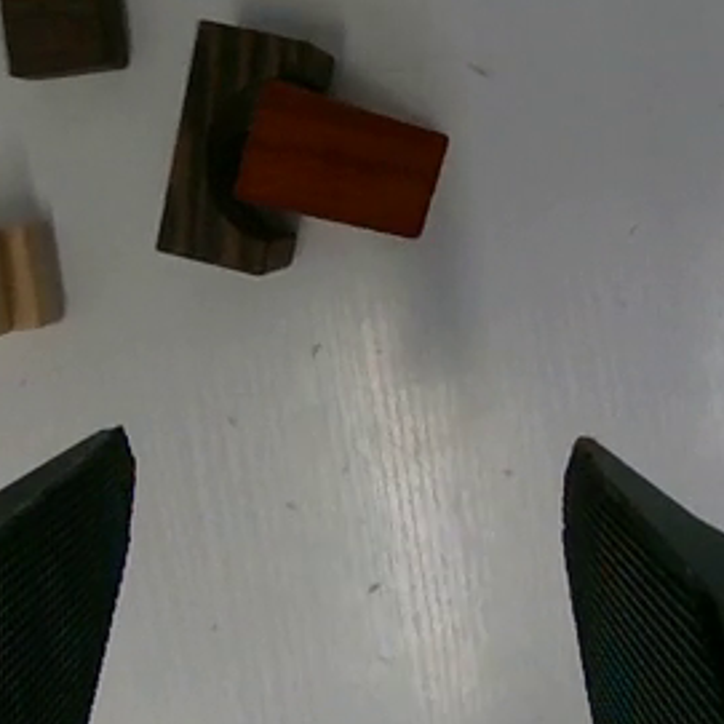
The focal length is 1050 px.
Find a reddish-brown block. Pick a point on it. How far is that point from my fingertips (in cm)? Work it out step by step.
Where the fingertips would meet: pixel (341, 460), depth ≈ 14.9 cm
Reddish-brown block: pixel (329, 161), depth ≈ 26.6 cm
Forward = object depth - fingertip depth = 26.6 - 14.9 = 11.7 cm
Right of the fingertips ≈ -0.8 cm
Down from the fingertips ≈ -6.2 cm
Straight-line distance = √(forward² + right² + down²) = √(11.7² + (-0.8)² + (-6.2)²) = 13.3 cm
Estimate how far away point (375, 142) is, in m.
0.272
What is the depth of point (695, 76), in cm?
27.3
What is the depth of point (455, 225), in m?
0.288
